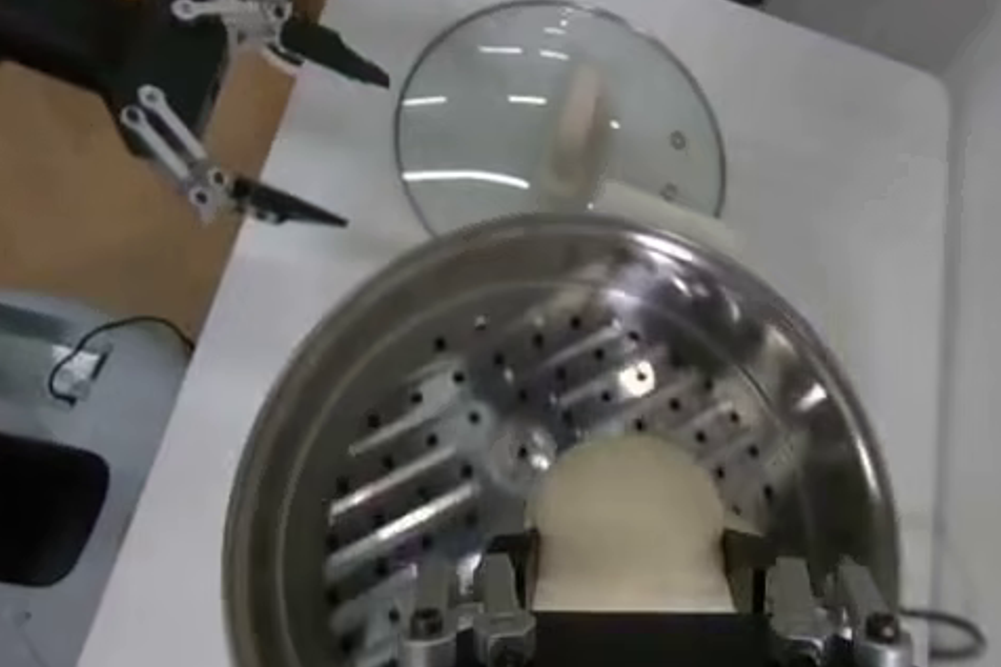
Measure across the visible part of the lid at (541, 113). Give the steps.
Real span: about 26.9 cm
Endpoints: (396, 123), (705, 102)
Span in the image = sqrt((705 - 396)^2 + (123 - 102)^2) = 310 px
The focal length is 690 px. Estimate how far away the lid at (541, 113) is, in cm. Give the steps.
Distance from the camera = focal length * real span / span in the image = 690 * 26.9 / 310 = 59.9 cm
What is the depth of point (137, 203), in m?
1.190
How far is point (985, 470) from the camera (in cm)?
54.1
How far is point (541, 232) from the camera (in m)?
0.327
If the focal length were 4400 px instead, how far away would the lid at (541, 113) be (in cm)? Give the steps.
Distance from the camera = focal length * real span / span in the image = 4400 * 26.9 / 310 = 381.8 cm
